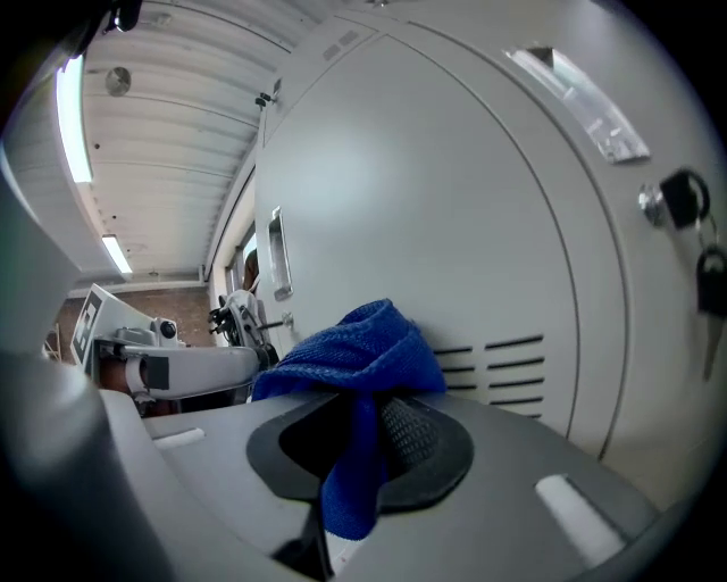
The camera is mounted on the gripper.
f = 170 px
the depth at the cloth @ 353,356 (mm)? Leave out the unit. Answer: 87
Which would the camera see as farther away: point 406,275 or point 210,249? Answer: point 210,249
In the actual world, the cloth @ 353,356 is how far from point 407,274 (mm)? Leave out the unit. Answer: 54
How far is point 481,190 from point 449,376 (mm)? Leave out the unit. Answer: 100
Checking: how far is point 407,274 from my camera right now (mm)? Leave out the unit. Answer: 97
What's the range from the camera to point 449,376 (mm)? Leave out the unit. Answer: 85
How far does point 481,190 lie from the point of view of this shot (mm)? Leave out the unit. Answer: 69
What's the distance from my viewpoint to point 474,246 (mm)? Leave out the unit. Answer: 74
